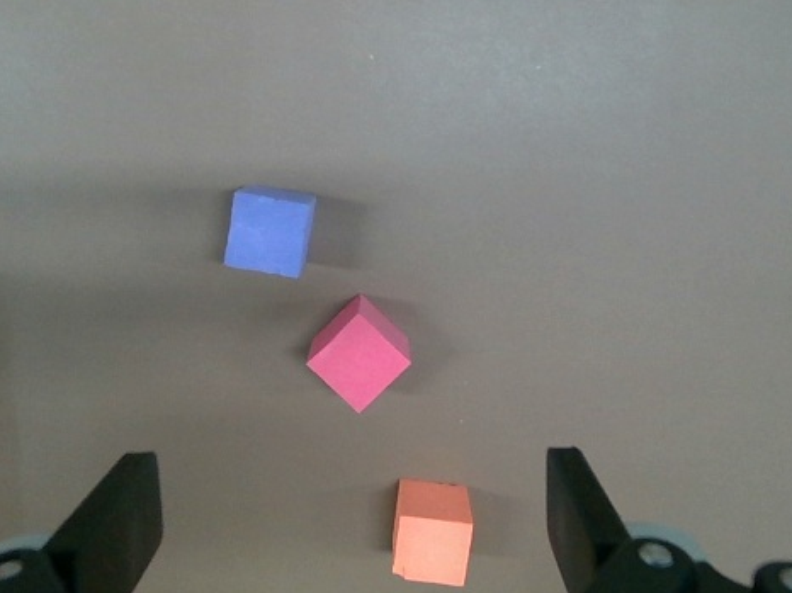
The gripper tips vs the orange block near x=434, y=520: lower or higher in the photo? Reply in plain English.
In the photo, the gripper tips appear higher than the orange block near x=434, y=520.
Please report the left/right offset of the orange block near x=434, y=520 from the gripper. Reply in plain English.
The lateral move that lines the hand up with the orange block near x=434, y=520 is 4.4 cm to the right.
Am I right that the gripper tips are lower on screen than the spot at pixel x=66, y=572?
No.
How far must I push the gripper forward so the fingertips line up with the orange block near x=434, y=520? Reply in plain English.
The axial distance from the jaws to the orange block near x=434, y=520 is 35.6 cm.
